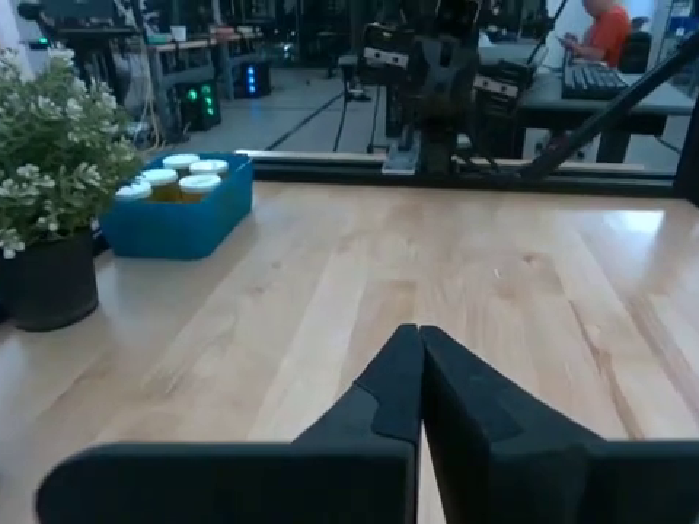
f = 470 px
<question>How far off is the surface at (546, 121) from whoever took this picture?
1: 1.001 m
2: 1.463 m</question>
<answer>1: 1.001 m</answer>
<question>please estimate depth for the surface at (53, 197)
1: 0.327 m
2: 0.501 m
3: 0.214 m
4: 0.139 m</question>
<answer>1: 0.327 m</answer>
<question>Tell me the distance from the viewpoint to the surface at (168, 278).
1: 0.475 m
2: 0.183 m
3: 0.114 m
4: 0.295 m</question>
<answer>1: 0.475 m</answer>
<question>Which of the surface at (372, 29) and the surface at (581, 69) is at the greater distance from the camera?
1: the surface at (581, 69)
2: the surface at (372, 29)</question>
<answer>1: the surface at (581, 69)</answer>
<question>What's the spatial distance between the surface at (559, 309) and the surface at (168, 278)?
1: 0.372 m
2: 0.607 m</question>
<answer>1: 0.372 m</answer>
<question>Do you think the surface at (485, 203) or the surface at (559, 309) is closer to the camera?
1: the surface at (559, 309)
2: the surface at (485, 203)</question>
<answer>1: the surface at (559, 309)</answer>
